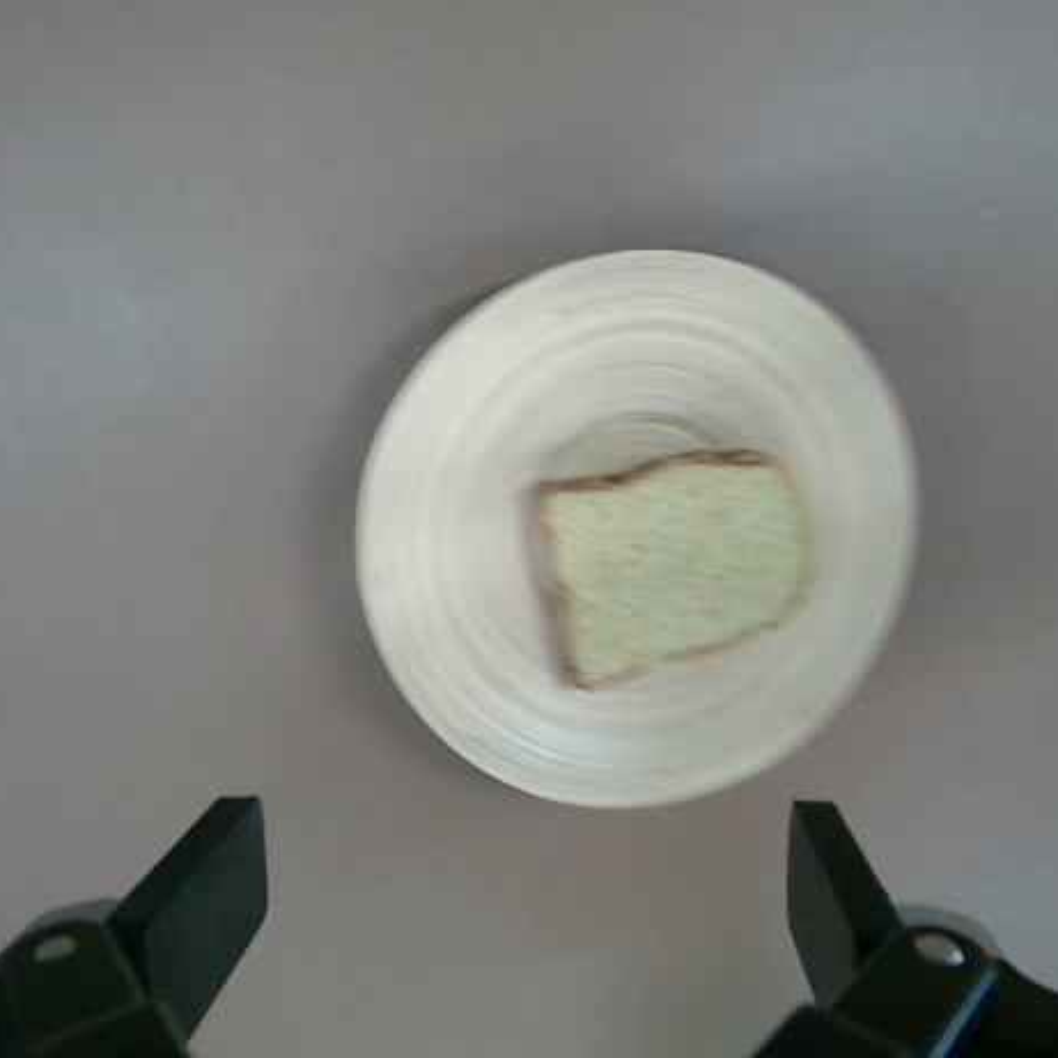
Of the two objects, the toast and the plate at (464, 416), the one with the shorter real length is the toast.
If the robot picked up the plate at (464, 416), it would carry it to the toast by moving it to the right in the frame.
